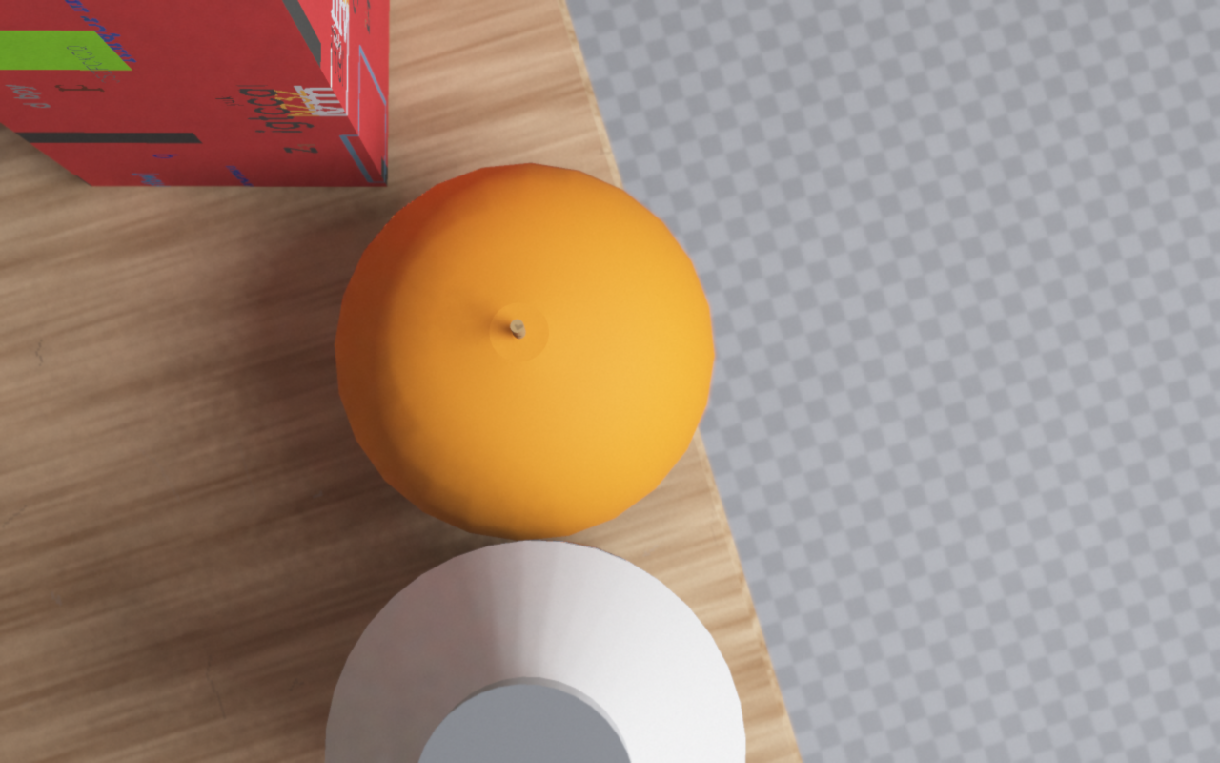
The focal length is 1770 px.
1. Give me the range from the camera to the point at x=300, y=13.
Its depth is about 28.7 cm.
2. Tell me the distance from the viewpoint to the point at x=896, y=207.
Looks like 123.1 cm.
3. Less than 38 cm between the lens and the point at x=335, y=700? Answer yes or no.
yes
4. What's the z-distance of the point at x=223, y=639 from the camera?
Somewhere near 40.3 cm.
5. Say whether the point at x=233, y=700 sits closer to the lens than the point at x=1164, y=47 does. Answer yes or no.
yes
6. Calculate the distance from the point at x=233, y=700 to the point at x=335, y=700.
Approximately 12.4 cm.
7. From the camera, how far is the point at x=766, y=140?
About 123.4 cm from the camera.
